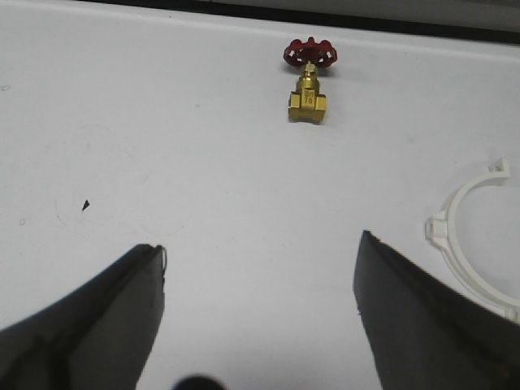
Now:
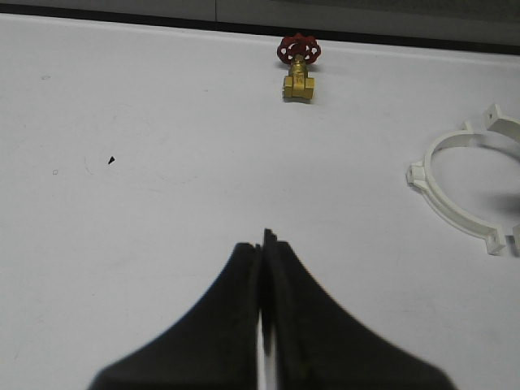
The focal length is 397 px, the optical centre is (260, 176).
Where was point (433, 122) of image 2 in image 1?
[464, 151]
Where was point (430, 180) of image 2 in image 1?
[451, 240]
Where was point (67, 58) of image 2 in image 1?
[32, 58]
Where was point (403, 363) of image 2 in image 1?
on the gripper
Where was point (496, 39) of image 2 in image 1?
out of view
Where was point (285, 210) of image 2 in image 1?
[284, 273]
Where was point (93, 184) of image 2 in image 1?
[66, 238]
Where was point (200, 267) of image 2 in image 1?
[185, 349]
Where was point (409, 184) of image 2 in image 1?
[427, 238]
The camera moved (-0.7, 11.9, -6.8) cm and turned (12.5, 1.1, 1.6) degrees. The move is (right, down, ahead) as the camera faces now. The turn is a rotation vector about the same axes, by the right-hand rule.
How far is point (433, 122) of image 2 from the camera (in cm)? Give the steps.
Match in image 1: (464, 151)
Lens distortion: small
Without the rotation = (464, 151) rotated by (-12.5, -1.1, -1.6) degrees = (457, 232)
Disparity in y = 232 - 122 = 110 px
Pixels from centre = 232 - 176 = 56 px
Depth = (focal length × move down - pixels from centre × move ahead) / disparity = (397 × 11.9 - 56 × (-6.8)) / 110 = (4724.3 - (-380.8)) / 110 = 5105.1 / 110 = 46.4 cm
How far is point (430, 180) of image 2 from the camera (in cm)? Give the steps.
Match in image 1: (451, 240)
Lens distortion: small
Without the rotation = (451, 240) rotated by (-12.5, -1.1, -1.6) degrees = (456, 327)
Disparity in y = 327 - 180 = 147 px
Pixels from centre = 327 - 176 = 151 px
Depth = (focal length × move down - pixels from centre × move ahead) / disparity = (397 × 11.9 - 151 × (-6.8)) / 147 = (4724.3 - (-1026.8)) / 147 = 5751.1 / 147 = 39.1 cm
